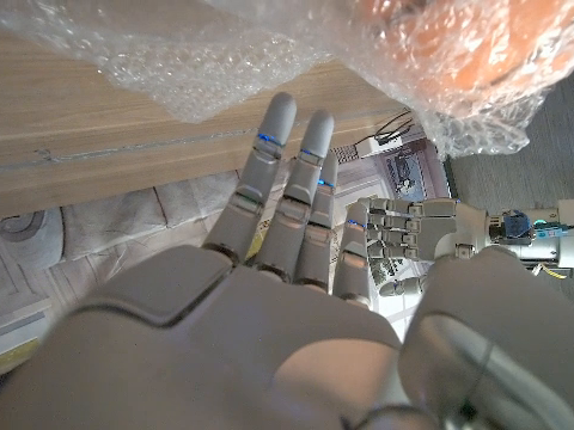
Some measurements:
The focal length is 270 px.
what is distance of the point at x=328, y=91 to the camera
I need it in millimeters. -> Somewhere near 376 millimeters.
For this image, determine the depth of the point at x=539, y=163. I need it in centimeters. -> About 135.1 centimeters.
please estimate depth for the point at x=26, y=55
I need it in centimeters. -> It's 19.4 centimeters away.
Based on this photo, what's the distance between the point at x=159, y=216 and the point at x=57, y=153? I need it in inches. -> Roughly 12.2 inches.
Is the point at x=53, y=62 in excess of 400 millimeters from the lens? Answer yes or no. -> No.
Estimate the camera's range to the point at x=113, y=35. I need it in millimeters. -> About 187 millimeters.
